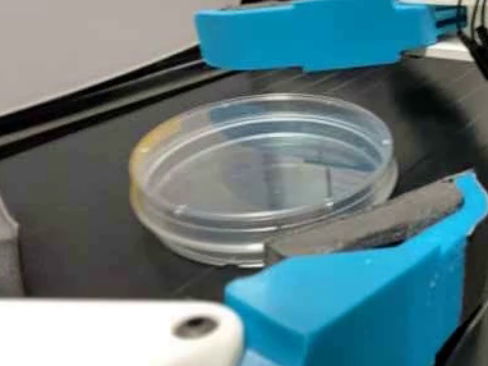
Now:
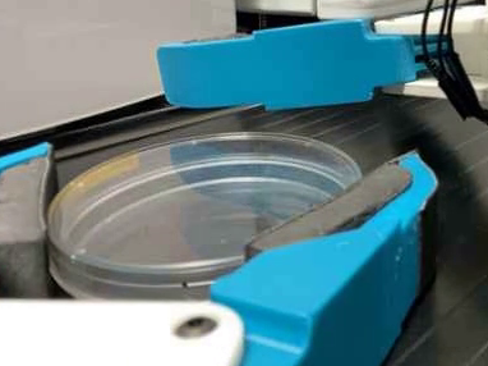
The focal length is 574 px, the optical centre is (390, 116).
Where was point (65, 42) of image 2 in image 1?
[98, 8]
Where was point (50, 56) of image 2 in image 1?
[85, 21]
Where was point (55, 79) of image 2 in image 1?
[90, 43]
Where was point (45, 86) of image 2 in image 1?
[82, 49]
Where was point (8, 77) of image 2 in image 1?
[51, 43]
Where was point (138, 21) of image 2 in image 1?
out of view
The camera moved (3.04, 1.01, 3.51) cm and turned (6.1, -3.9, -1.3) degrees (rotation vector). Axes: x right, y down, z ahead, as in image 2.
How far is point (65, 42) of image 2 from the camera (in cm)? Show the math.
Same point in image 1: (98, 8)
Lens distortion: small
Without the rotation = (98, 8) rotated by (-6.1, 3.9, 1.3) degrees = (151, 67)
Parallax in x = 151 - 65 = 86 px
Pixels from centre = 151 - 390 = -239 px
Depth = (focal length * move right - pixels from centre * move ahead) / parallax = (574 * 3.04 - (-239) * 3.51) / 86 = (1744.96 - (-838.89)) / 86 = 2583.85 / 86 = 30.0 cm
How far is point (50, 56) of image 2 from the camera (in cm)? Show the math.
Same point in image 1: (85, 21)
Lens distortion: small
Without the rotation = (85, 21) rotated by (-6.1, 3.9, 1.3) degrees = (138, 79)
Parallax in x = 138 - 50 = 88 px
Pixels from centre = 138 - 390 = -252 px
Depth = (focal length * move right - pixels from centre * move ahead) / parallax = (574 * 3.04 - (-252) * 3.51) / 88 = (1744.96 - (-884.52)) / 88 = 2629.48 / 88 = 29.9 cm
